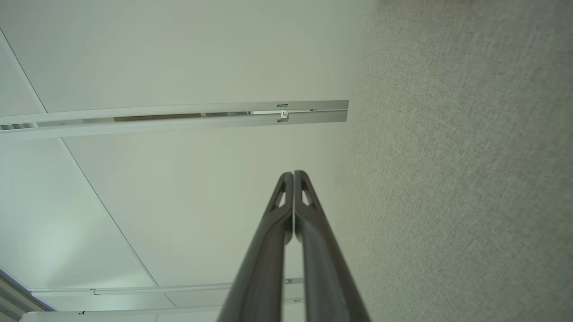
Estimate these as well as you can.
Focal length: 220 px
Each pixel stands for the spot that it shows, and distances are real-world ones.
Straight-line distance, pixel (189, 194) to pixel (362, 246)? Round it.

0.76 metres

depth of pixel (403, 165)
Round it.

0.22 metres

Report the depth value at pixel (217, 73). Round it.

0.66 metres

